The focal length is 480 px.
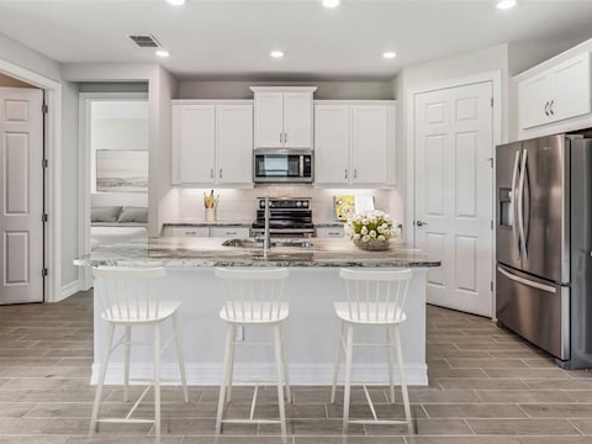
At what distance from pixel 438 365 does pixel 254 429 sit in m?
1.56

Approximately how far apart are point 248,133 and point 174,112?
0.93m

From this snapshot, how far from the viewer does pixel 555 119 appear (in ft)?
12.5

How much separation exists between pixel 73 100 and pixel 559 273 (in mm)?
5412

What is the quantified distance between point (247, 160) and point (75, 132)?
2077 millimetres

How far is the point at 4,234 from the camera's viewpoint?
5.26m

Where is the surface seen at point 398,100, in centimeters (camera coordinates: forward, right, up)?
(568, 123, 145)

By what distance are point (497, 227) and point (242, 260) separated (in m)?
2.70

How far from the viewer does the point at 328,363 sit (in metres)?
3.15

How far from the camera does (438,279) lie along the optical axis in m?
5.25

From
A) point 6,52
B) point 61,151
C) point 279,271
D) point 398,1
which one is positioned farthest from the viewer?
point 61,151

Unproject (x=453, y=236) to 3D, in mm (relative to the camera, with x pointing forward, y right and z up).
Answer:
(5047, 1679, -151)

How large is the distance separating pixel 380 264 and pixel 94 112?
7.54 m

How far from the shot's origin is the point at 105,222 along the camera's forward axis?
8492 millimetres

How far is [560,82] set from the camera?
3.72 meters

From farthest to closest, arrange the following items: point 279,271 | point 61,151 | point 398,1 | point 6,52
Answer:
point 61,151, point 6,52, point 398,1, point 279,271

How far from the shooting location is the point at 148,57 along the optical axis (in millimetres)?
5157

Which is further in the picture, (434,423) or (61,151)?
(61,151)

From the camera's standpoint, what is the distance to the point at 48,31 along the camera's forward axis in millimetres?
4357

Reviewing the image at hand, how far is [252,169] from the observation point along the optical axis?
229 inches

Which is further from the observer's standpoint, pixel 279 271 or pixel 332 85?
pixel 332 85

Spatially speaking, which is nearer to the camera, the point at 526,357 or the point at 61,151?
the point at 526,357

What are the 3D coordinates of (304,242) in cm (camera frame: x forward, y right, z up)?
(367, 6, -16)
